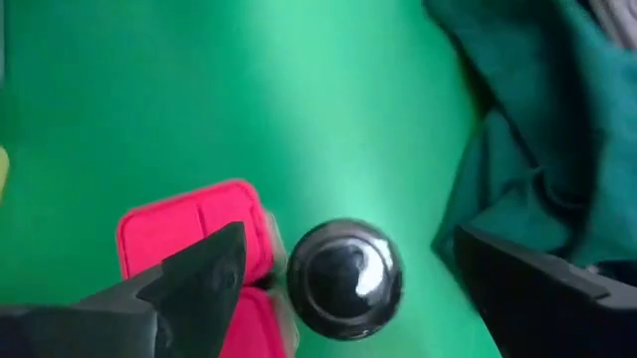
**What horizontal-and-vertical displacement aligns the gripper with the upright dark round jar located at 344,277? Use a full sentence.**
To aim the arm at the upright dark round jar located at 344,277, jog it 0.002 metres left and 0.020 metres down.

**Distance of the upright dark round jar located at 344,277 from the lens? Use a full sentence.**
Judging by eye, the upright dark round jar located at 344,277 is 0.119 metres from the camera.

